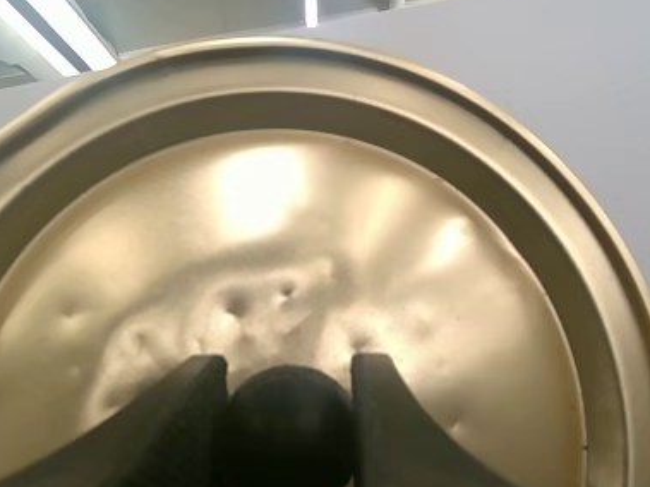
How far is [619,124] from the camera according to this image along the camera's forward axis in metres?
0.37

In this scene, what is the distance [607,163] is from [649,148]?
26 millimetres

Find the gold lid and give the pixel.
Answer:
(266,273)

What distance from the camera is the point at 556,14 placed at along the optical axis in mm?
395

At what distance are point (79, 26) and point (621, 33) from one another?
273.1 cm

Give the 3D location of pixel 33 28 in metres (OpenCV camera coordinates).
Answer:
(-1.109, -0.822, 2.563)

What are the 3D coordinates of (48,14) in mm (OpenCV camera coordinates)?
(-1045, -870, 2546)

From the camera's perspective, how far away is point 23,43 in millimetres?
3023

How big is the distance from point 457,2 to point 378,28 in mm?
52

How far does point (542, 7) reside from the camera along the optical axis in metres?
0.40

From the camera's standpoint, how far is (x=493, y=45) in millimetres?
393

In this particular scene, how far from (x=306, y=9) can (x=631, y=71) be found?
261.3 centimetres

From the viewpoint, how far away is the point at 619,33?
15.26 inches

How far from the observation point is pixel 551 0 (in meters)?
0.40

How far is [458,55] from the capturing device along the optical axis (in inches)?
15.49
